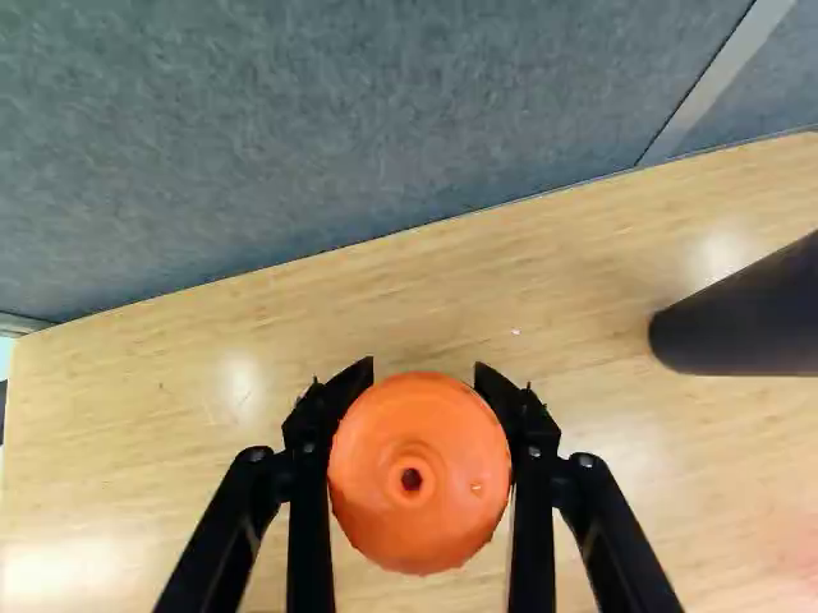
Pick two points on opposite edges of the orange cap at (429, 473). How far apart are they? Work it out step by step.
Real size ≈ 6.9 cm
Endpoints: (329, 473), (509, 473)
Apparent size = 509 - 329 = 180 px
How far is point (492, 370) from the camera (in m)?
0.182
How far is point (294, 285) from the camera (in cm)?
37.1
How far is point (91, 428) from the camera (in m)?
0.360
